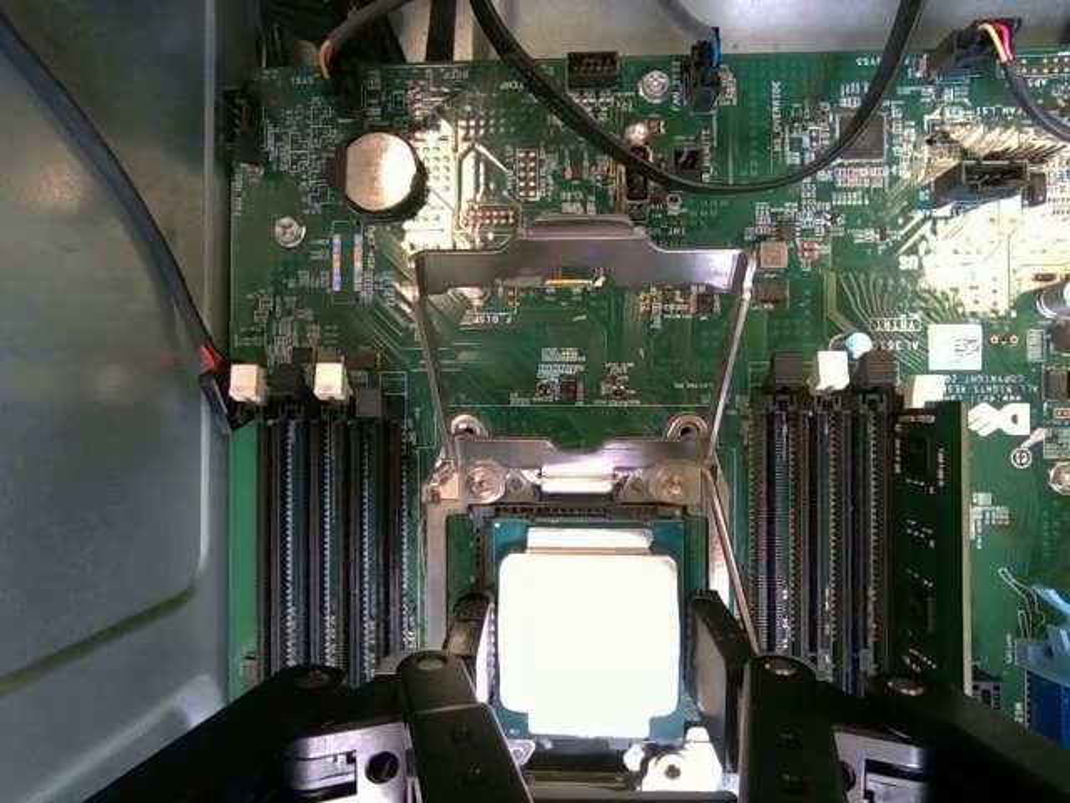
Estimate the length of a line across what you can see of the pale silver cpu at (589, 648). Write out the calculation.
True size ≈ 4.6 cm
Edge pixels: (589, 527), (589, 738)
Apparent size = 738 - 527 = 211 px
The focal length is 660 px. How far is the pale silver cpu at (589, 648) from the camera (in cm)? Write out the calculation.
Distance from the camera = focal length × true size / apparent size = 660 × 4.6 / 211 = 14.4 cm
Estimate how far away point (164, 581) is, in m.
0.148
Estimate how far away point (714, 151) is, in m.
0.166
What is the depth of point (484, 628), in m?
0.133
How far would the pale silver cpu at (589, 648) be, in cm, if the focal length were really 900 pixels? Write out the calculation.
Distance from the camera = focal length × true size / apparent size = 900 × 4.6 / 211 = 19.6 cm
